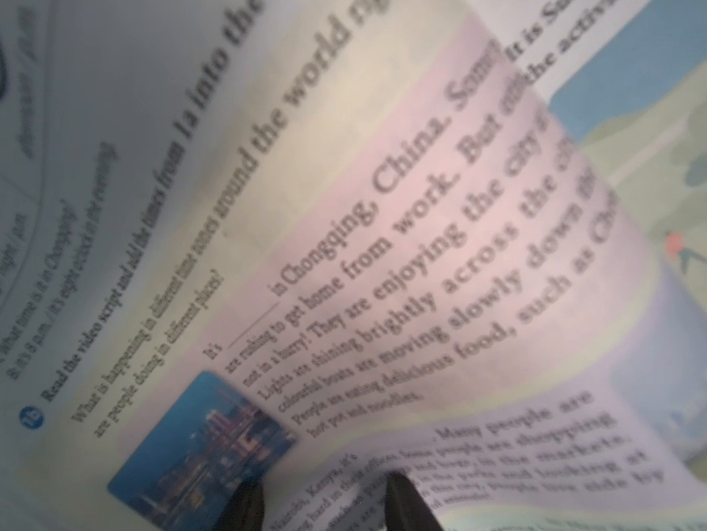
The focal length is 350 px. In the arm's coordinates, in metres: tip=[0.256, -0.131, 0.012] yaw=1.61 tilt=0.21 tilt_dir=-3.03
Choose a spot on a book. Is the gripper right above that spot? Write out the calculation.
Book: at (263, 212)
Where the gripper would land: (329, 468)
Offset right in the image ≈ -0.010 m
Offset up in the image ≈ 0.066 m
Image right, in the arm's axes = (cos(yaw), sin(yaw)) = (cos(1.61), sin(1.61)) = (-0.039, 0.999)
Image up, in the arm's axes = (-sin(yaw), cos(yaw)) = (-0.999, -0.039)
Move = offset right × image right + offset up × image up = -0.010 × (-0.039, 0.999) + 0.066 × (-0.999, -0.039) = (-0.066, -0.013) m
Goal = tip + move = (0.256, -0.131) + (-0.066, -0.013) = (0.190, -0.144) m
Distance to move = √((-0.066)² + (-0.013)²) = 0.067 m
Lined up (within 0.02 m)? 0.067 ≥ 0.02, so no
